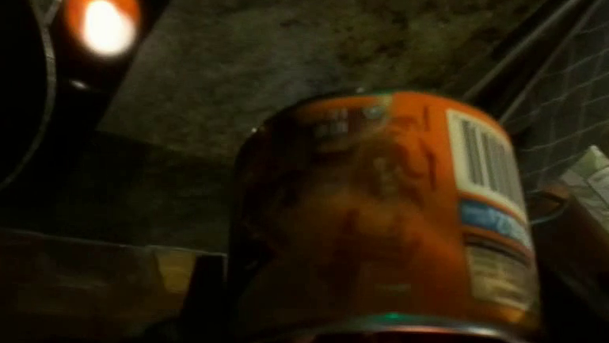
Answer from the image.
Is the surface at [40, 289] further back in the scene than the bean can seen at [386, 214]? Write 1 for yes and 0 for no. 1
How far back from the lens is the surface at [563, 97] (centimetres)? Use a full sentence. The distance from the camera to the surface at [563, 97] is 55.9 centimetres.
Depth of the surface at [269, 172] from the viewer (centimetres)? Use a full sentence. The camera is separated from the surface at [269, 172] by 14.1 centimetres.
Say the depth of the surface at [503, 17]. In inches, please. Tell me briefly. The depth of the surface at [503, 17] is 19.3 inches.
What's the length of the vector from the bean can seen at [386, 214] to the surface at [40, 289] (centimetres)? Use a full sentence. Measured point to point, the bean can seen at [386, 214] and the surface at [40, 289] are 36.9 centimetres apart.
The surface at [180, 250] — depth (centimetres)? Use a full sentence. The range from the camera to the surface at [180, 250] is 53.7 centimetres.
